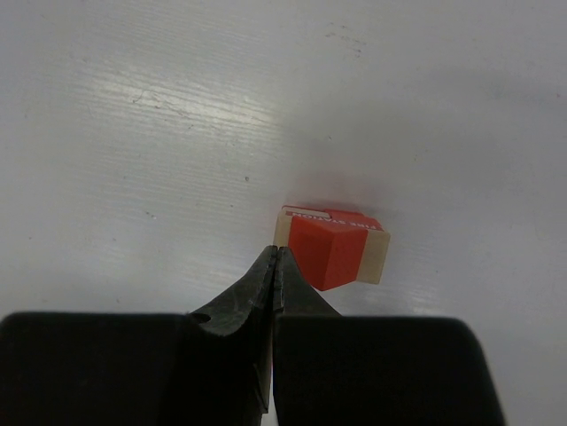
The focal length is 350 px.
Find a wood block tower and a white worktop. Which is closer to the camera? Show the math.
Wood block tower: at (330, 250), depth ≈ 16.2 cm
White worktop: at (133, 133), depth ≈ 24.2 cm
Comparison: 16.2 < 24.2
Closer: wood block tower
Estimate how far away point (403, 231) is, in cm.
25.5
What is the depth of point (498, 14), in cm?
22.3
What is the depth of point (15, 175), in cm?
24.9
